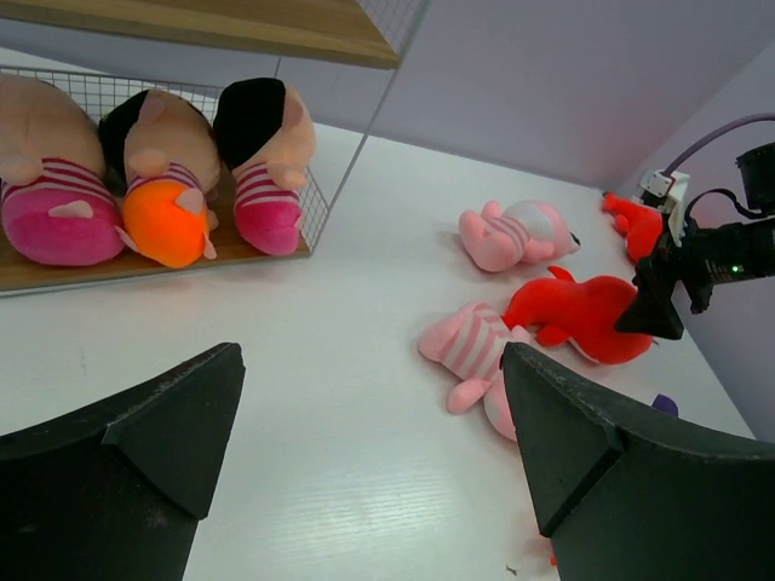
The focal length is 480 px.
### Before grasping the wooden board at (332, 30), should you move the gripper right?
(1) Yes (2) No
2

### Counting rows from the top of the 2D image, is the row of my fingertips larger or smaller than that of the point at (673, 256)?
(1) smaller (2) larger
2

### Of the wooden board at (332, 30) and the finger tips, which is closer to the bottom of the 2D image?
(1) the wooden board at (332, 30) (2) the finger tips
2

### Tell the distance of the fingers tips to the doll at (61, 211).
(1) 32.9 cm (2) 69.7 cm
1

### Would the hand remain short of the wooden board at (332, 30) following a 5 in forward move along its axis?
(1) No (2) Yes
2

